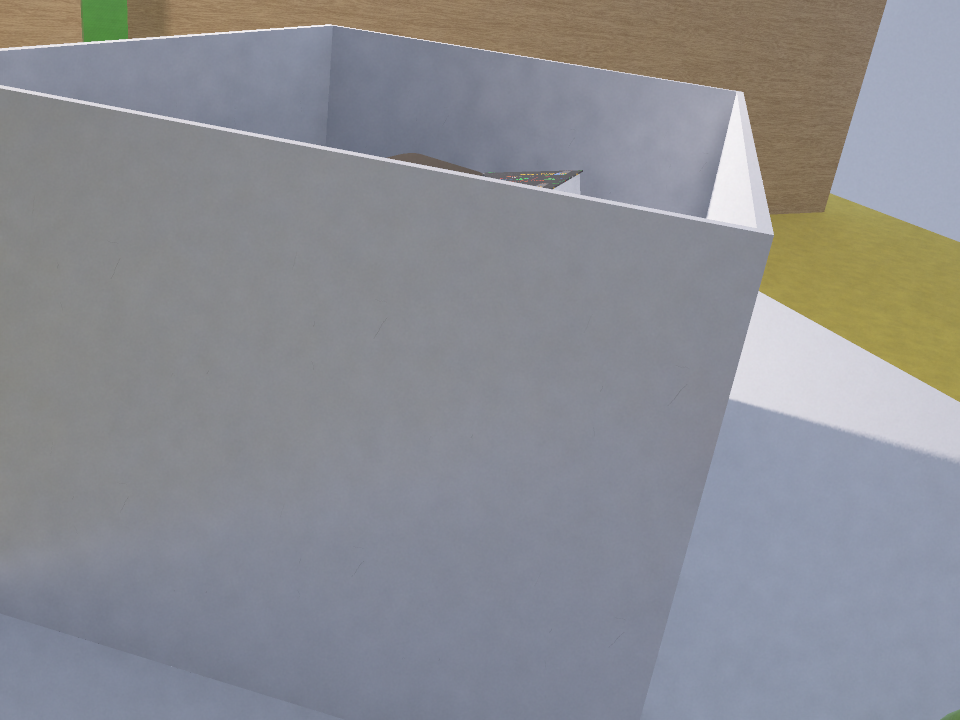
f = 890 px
In this image, the depth of pixel 287,324 is roughly 0.29 meters.
Of pixel 19,545 and pixel 174,286, the one sitting further away is pixel 19,545.
Pixel 740,249 and pixel 287,324 sit about 0.14 meters from each other.
Relative to the camera, pixel 677,75 sits at a depth of 4.25 meters.
Pixel 22,468 has a depth from the camera of 0.34 meters.
Measured from the camera, pixel 683,462 is 0.27 meters away.
Looking through the camera, pixel 740,249 is about 0.24 meters away.
